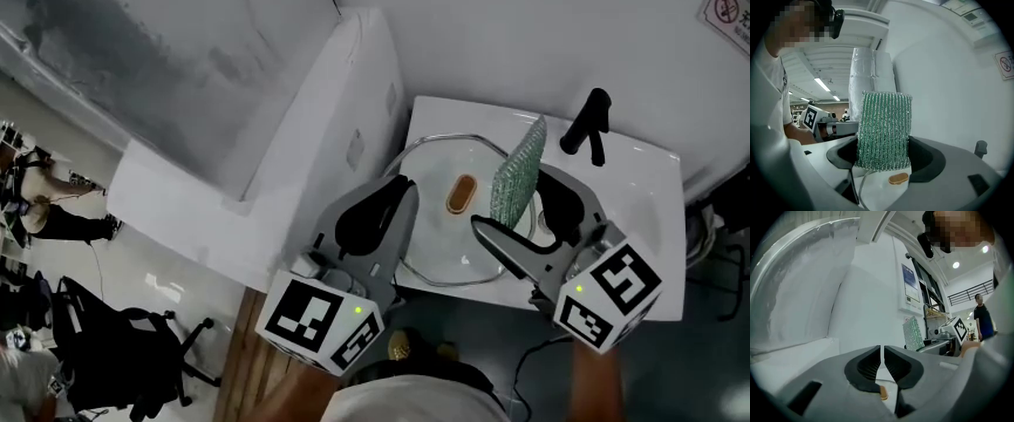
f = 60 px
Say how far the spot at pixel <913, 80> is from the spot at pixel <871, 73>. In millimeters, please. Format: JSON
=> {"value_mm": 313}
Report the depth value at the spot at pixel <871, 73>. In millimeters, please. Format: JSON
=> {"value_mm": 436}
Find the distance between the spot at pixel <838, 85> and the camera. In millimeters, please. Format: JSON
=> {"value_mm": 2588}
How much distance separates the camera from the spot at pixel <913, 80> (millimeters)? Format: JSON
=> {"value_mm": 409}
Find the depth of the spot at pixel <884, 146>. In millimeters, please. Format: JSON
=> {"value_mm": 93}
between the spot at pixel <872, 146> and the spot at pixel <838, 111> which is further from camera
Format: JSON
=> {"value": "spot at pixel <838, 111>"}
